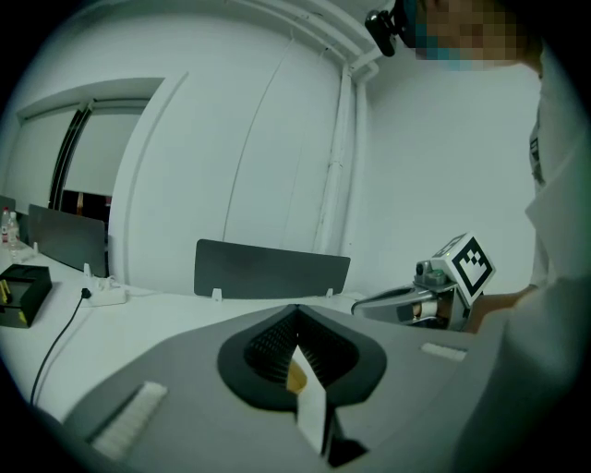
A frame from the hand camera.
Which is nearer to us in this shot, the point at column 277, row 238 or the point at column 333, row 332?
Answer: The point at column 333, row 332.
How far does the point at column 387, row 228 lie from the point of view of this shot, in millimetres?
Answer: Around 819 mm.
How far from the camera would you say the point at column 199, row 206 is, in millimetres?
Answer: Around 540 mm.
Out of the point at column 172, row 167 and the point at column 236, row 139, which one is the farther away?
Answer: The point at column 236, row 139.
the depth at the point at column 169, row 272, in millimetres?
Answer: Around 493 mm.
